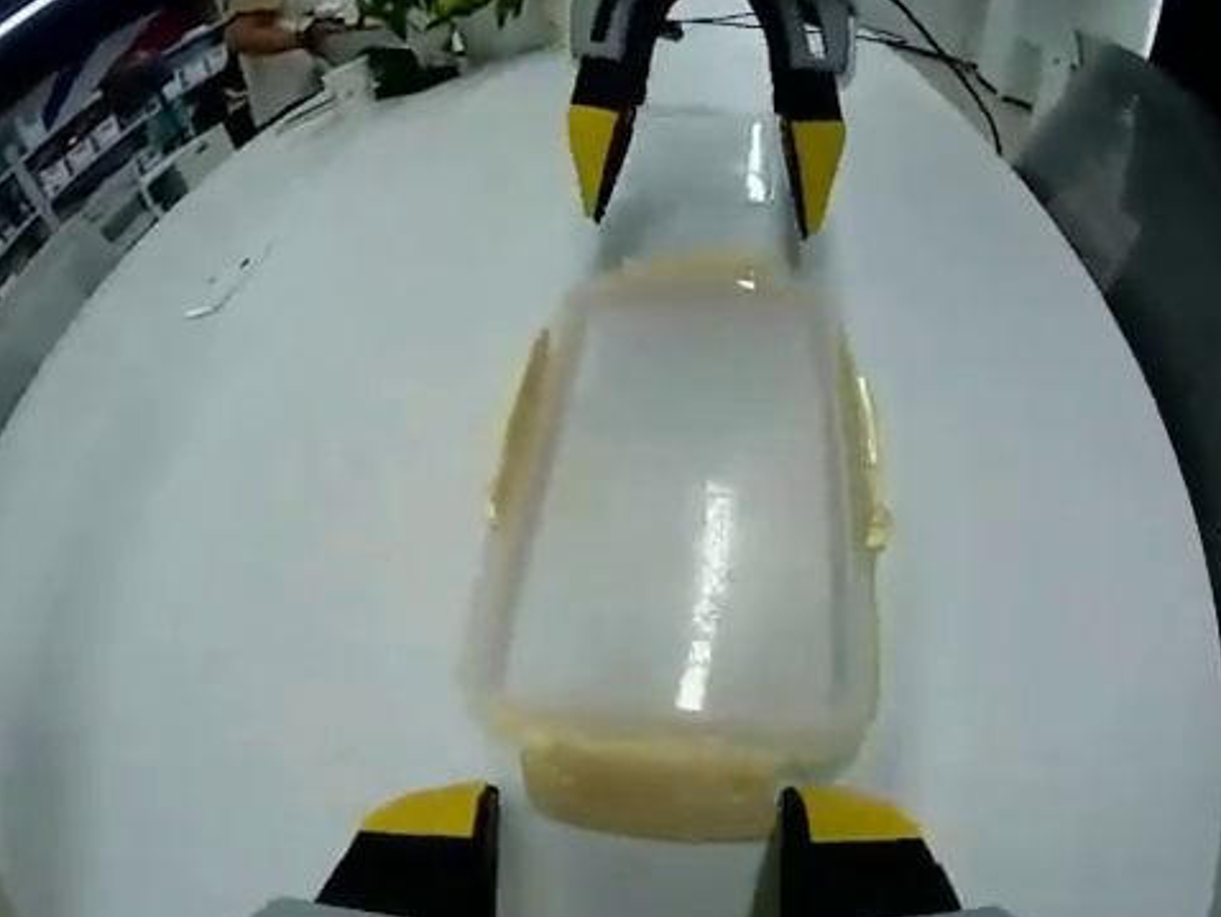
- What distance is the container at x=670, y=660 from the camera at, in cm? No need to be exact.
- ~14 cm
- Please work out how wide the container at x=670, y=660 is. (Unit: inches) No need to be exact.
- ~5 in
